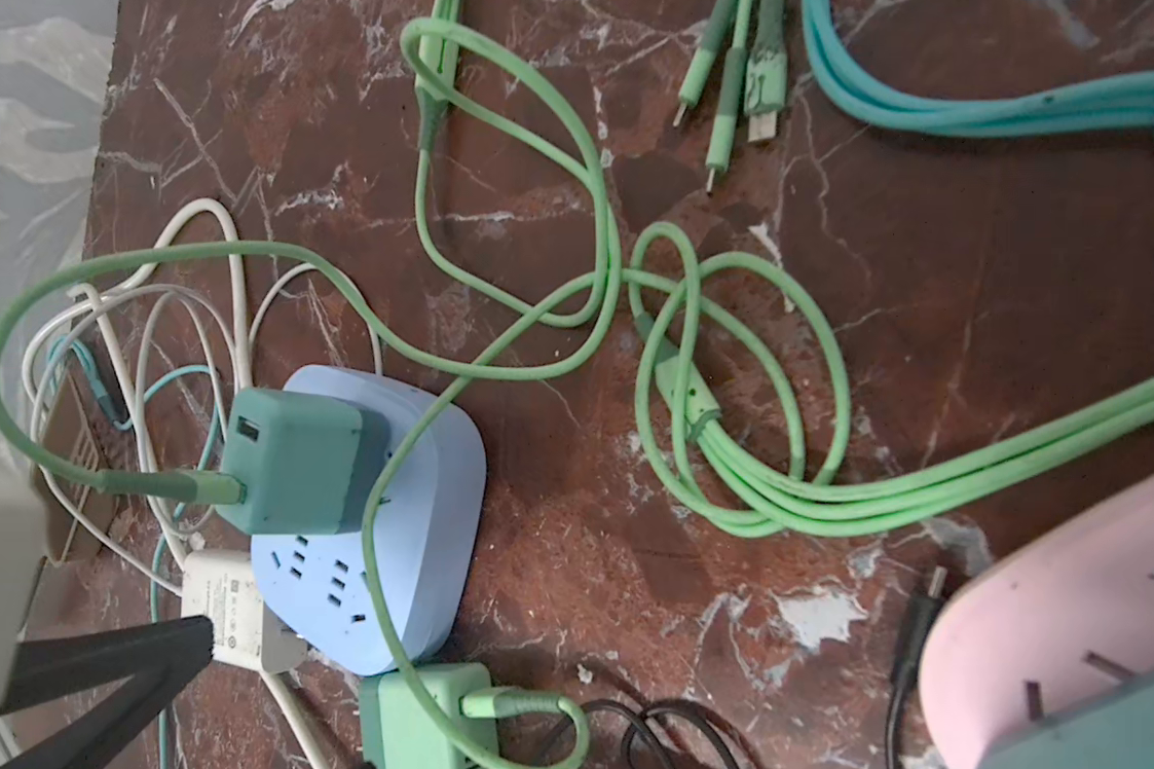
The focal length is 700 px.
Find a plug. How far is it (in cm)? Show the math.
Pixel: (307, 445)
Edge pixels: (222, 457), (377, 474)
Apparent span = sqrt((377 - 222)^2 + (474 - 457)^2) = 156 px
Real span: about 4.9 cm
Depth = focal length * real span / apparent span = 700 * 4.9 / 156 = 22.0 cm
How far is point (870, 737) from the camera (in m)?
0.18
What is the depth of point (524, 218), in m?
0.25
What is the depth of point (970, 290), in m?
0.17
